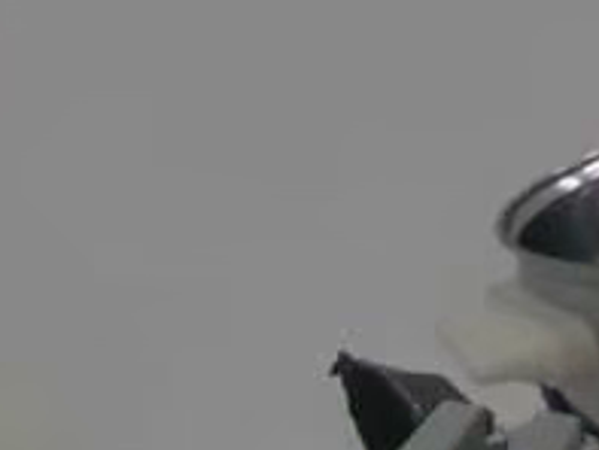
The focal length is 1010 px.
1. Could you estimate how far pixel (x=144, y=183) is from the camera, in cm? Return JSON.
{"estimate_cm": 66.2}
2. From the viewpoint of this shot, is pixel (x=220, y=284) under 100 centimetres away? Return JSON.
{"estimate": true}
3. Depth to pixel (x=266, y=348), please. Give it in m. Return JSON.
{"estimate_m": 0.692}
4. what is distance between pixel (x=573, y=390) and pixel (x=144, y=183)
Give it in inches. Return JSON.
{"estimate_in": 13.2}
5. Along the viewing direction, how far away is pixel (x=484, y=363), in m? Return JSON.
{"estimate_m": 0.406}
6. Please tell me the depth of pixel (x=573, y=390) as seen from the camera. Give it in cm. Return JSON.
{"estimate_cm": 41.1}
